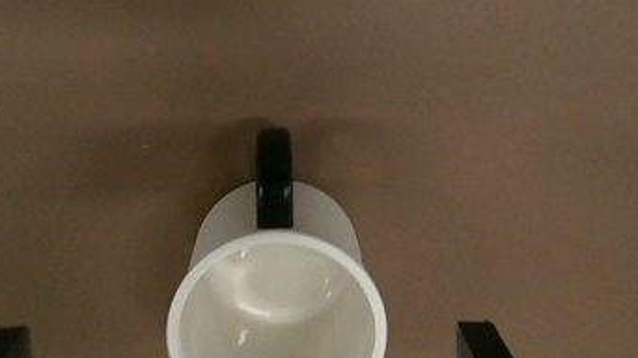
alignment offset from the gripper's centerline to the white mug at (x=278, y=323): 0.2 inches right; 4.2 inches down
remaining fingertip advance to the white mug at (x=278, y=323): 8.9 inches
